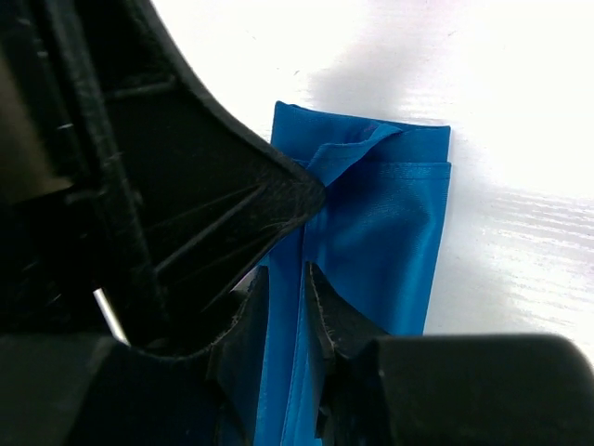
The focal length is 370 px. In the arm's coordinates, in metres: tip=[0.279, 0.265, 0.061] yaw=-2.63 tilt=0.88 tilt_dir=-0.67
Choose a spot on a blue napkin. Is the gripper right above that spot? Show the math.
Blue napkin: pixel (374, 237)
Going straight down, the gripper lands at: (286, 273)
Error right in the image ≈ 0.031 m
Error up in the image ≈ 0.014 m
Image right, in the arm's axes = (cos(yaw), sin(yaw)) = (cos(-2.63), sin(-2.63)) = (-0.872, -0.490)
Image up, in the arm's axes = (-sin(yaw), cos(yaw)) = (0.490, -0.872)
Move = error right × image right + error up × image up = 0.031 × (-0.872, -0.490) + 0.014 × (0.490, -0.872) = (-0.020, -0.027) m
New position = tip + move = (0.279, 0.265) + (-0.020, -0.027) = (0.259, 0.238) m
Length of the move = √((-0.020)² + (-0.027)²) = 0.034 m
Lined up (within 0.02 m)? 0.034 ≥ 0.02, so no
